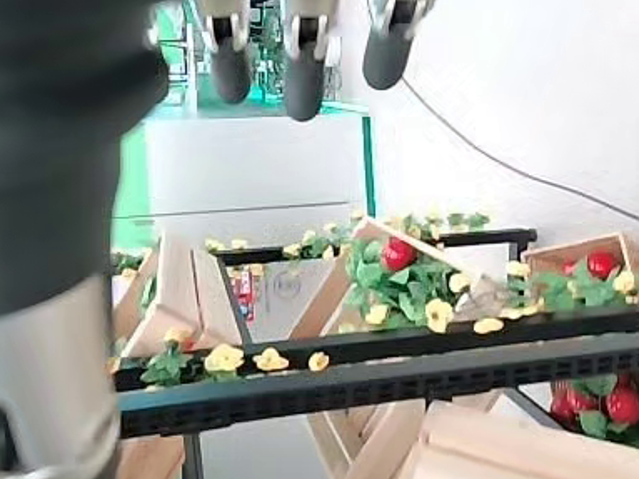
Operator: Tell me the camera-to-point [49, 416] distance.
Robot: 71 mm
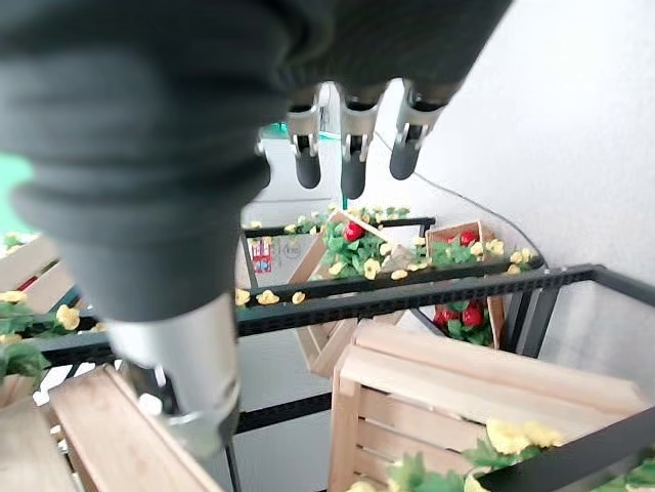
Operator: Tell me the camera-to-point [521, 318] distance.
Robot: 971 mm
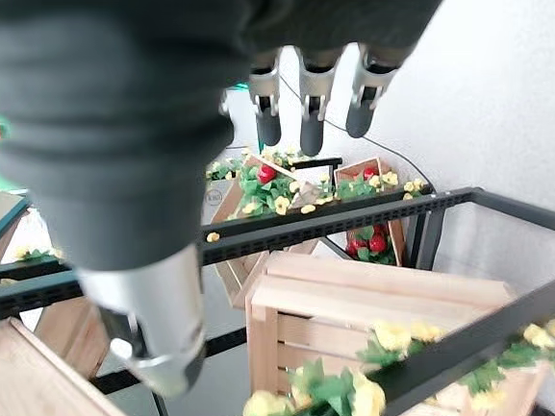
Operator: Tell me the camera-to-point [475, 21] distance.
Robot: 806 mm
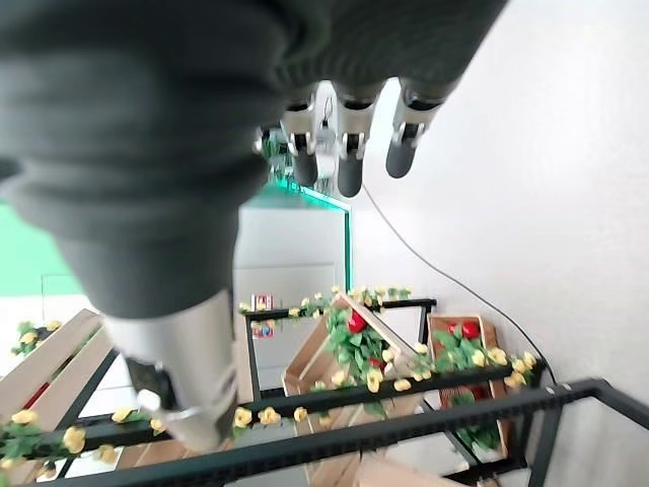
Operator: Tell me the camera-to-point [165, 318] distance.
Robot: 68 mm
